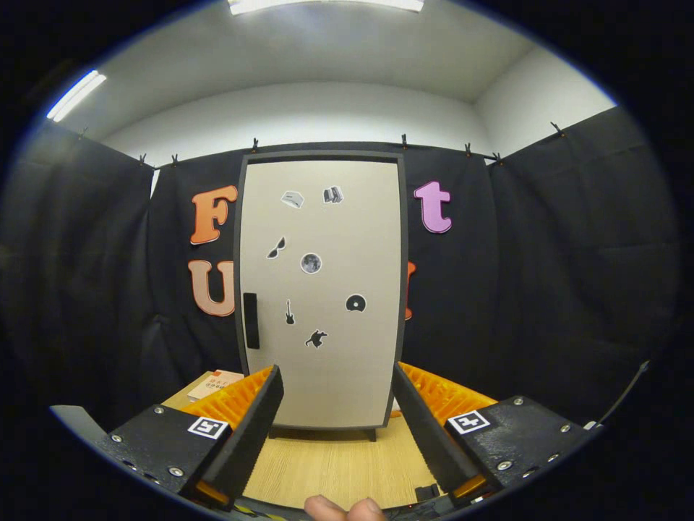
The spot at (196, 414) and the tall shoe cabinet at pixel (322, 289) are 27 cm apart.
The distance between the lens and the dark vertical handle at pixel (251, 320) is 32 cm.
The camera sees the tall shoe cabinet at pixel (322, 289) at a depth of 33 cm.
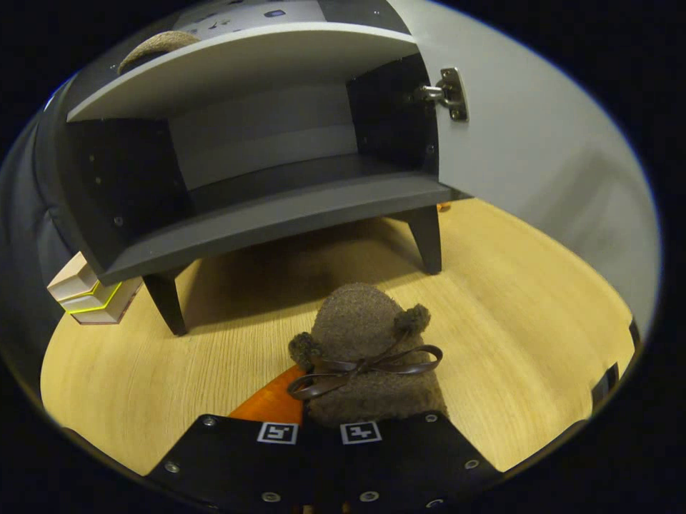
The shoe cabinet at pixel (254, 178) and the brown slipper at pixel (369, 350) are 31 cm apart.
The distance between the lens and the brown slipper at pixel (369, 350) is 12 cm.
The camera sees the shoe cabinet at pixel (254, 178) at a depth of 31 cm.
